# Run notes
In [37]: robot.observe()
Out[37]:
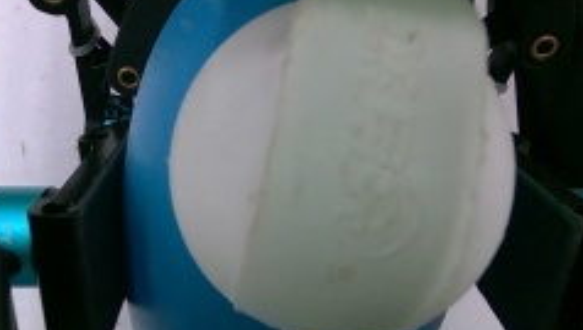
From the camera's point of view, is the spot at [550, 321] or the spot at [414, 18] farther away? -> spot at [550, 321]
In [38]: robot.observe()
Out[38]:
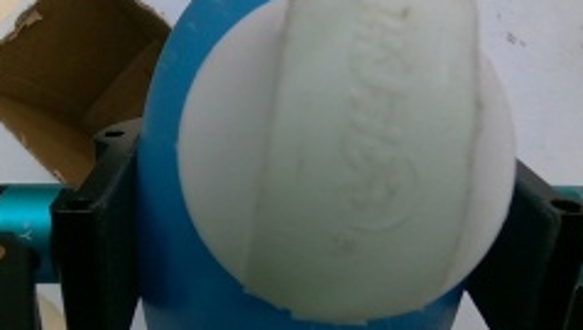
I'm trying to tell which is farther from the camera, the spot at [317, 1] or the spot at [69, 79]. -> spot at [69, 79]
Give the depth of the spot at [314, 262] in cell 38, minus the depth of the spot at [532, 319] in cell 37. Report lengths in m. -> -0.025
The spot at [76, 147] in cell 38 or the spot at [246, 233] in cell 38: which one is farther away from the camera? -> spot at [76, 147] in cell 38
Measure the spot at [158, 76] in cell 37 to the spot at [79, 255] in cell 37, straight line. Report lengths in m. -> 0.030
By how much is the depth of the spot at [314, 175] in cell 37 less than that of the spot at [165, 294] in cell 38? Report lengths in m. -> 0.027
